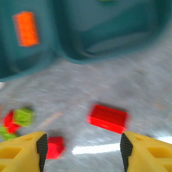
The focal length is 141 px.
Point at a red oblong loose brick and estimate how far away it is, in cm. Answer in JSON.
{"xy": [107, 117], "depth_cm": 23.1}
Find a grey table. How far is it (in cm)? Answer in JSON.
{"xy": [167, 93], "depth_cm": 22.2}
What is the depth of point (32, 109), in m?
0.317
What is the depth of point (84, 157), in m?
0.282
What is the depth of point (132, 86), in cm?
24.0
